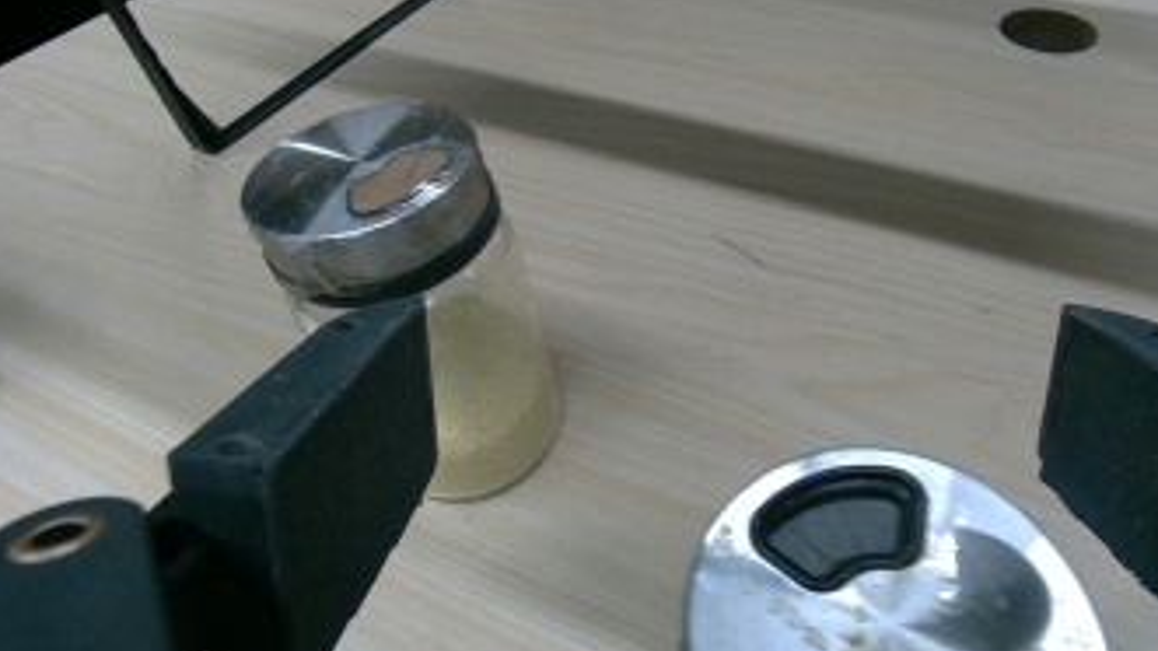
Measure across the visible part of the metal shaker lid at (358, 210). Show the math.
Real size ~ 4.9 cm
Opposite edges: (263, 246), (479, 165)
Size in pixels = sqrt((479 - 263)**2 + (246 - 165)**2) = 231 px
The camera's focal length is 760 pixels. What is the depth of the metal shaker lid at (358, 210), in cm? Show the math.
Depth = focal length * real size / size in pixels = 760 * 4.9 / 231 = 16.1 cm
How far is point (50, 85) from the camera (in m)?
0.424
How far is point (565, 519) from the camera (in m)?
0.227
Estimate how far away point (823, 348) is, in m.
0.266
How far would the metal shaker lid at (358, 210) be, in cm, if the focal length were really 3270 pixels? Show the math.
Depth = focal length * real size / size in pixels = 3270 * 4.9 / 231 = 69.4 cm
